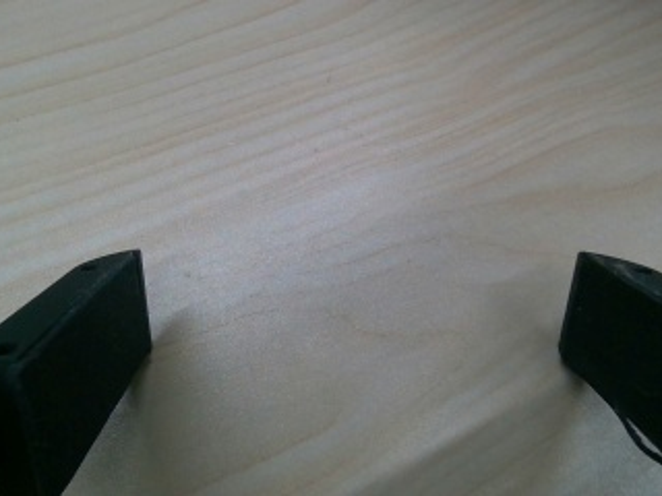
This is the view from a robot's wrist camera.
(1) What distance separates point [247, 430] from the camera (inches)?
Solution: 3.6 inches.
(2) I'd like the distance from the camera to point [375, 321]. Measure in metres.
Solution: 0.103 metres.
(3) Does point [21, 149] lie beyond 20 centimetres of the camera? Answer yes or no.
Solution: No.
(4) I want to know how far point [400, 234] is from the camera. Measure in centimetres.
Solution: 11.3 centimetres.
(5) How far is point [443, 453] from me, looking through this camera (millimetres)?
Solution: 91 millimetres.
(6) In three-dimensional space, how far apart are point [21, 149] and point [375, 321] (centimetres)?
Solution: 10.9 centimetres.
